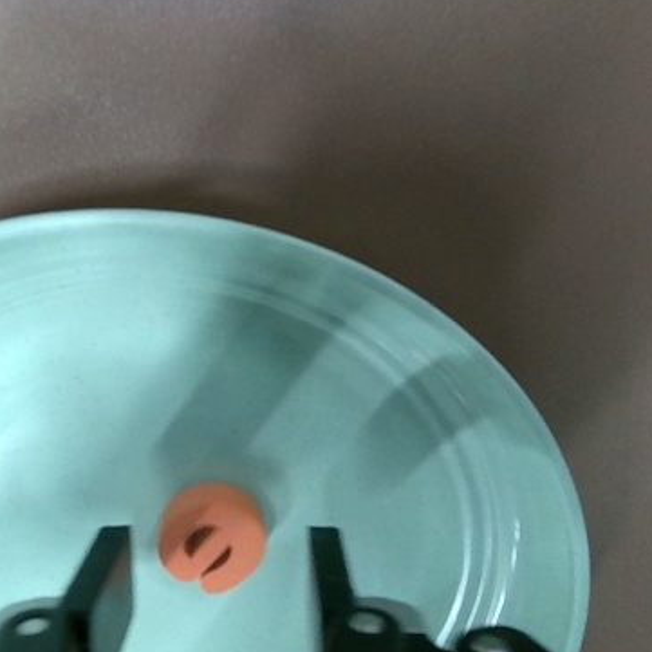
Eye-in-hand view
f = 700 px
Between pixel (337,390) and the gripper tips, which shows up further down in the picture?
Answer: The gripper tips.
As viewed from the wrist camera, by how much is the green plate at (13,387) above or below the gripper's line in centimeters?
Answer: Up: 4.4 centimetres.
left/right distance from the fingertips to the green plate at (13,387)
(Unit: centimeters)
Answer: Left: 4.3 centimetres.
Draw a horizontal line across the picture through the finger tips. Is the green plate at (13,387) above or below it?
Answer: Above.
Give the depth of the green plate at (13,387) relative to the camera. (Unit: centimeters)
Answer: ~15.1 centimetres.
